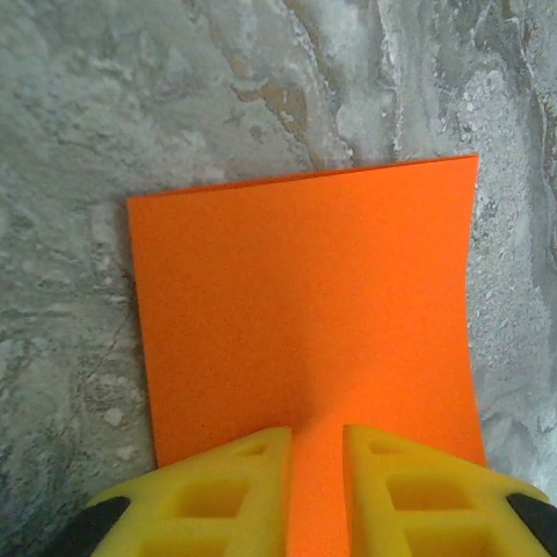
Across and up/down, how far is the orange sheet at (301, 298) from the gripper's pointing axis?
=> 0.3 centimeters to the left, 3.2 centimeters up
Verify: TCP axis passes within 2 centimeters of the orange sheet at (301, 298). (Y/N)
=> N
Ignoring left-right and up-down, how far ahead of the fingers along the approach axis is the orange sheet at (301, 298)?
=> 0.7 centimeters
